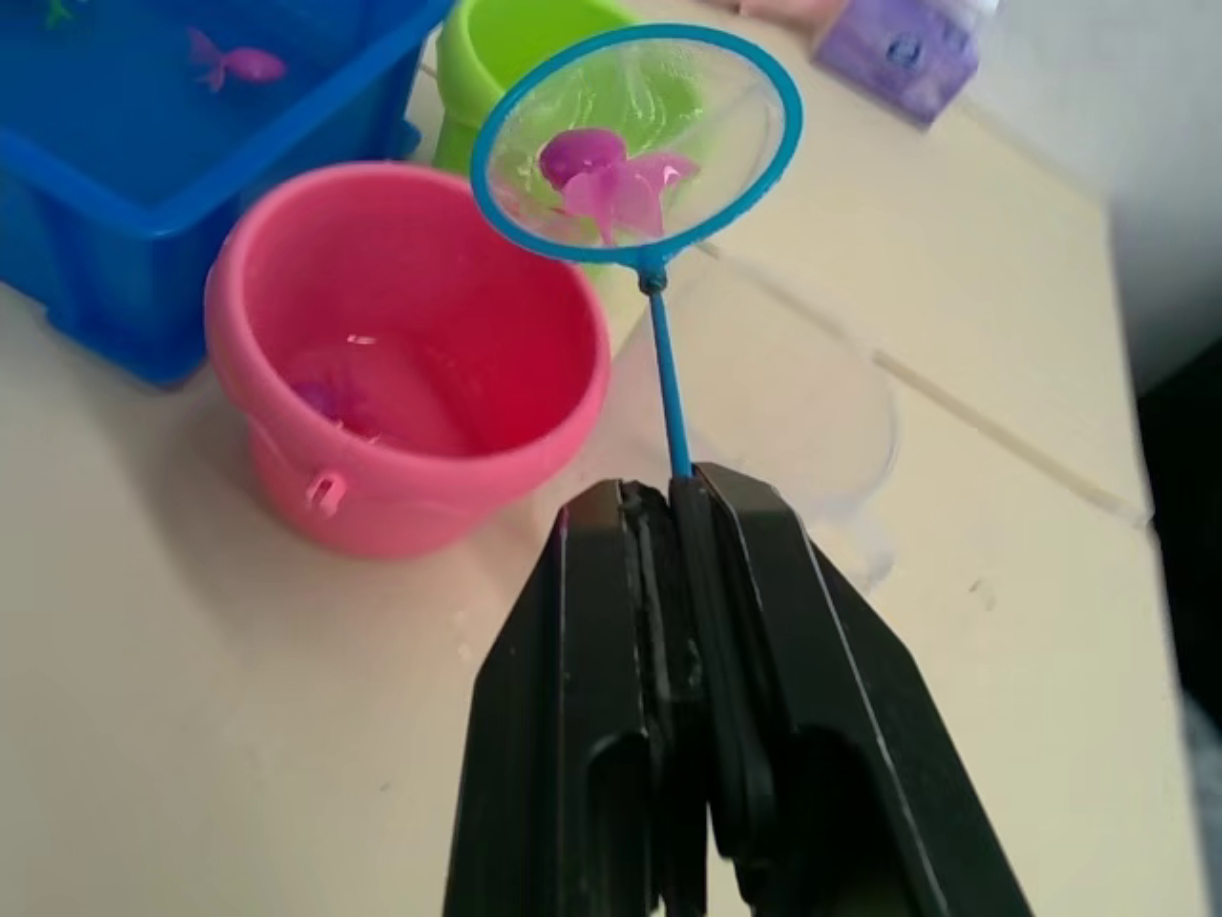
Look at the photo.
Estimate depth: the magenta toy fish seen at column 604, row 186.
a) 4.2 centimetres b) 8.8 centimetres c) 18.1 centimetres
c
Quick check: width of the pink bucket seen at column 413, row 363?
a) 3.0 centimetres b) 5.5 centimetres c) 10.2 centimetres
c
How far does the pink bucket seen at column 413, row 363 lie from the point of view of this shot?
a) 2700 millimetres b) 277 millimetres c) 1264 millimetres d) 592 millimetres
b
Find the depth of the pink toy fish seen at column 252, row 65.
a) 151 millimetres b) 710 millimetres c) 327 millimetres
c
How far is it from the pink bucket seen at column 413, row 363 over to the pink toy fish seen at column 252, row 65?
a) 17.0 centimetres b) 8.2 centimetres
a
